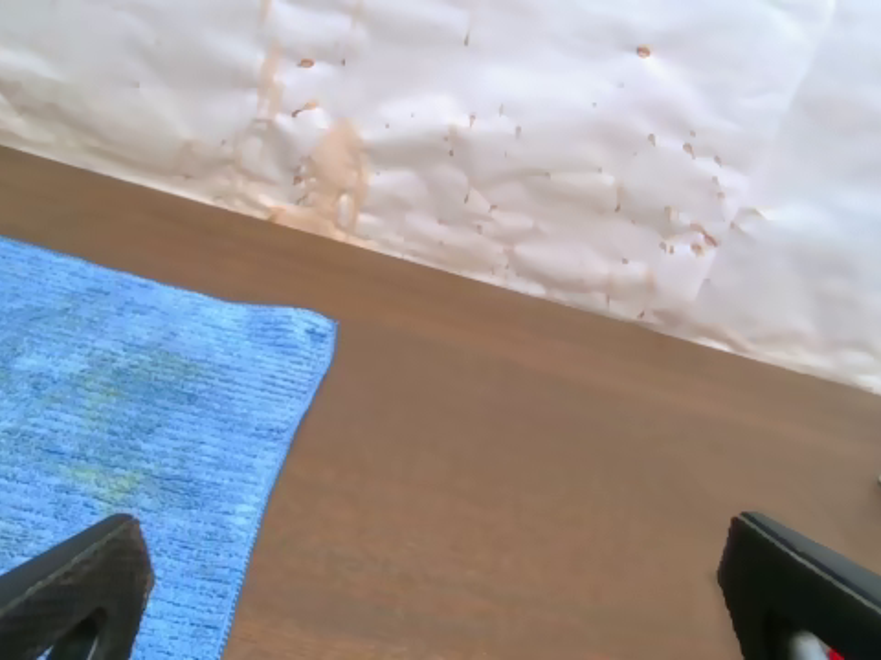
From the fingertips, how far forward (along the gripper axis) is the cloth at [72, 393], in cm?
19.7 cm in the pointing direction.
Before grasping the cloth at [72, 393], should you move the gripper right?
No
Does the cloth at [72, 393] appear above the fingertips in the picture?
Yes.
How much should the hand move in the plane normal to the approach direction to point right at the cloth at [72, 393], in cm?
It's 20.8 cm left and 10.5 cm down.
